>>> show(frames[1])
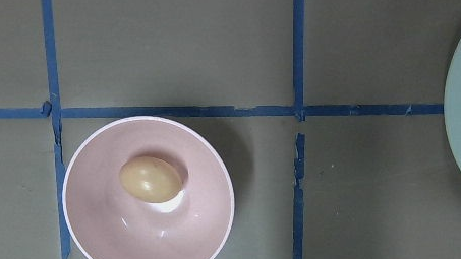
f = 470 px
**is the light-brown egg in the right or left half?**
Left

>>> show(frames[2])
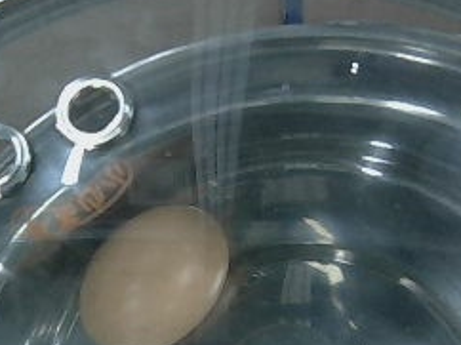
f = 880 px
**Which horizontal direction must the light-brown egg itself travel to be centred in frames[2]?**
Right

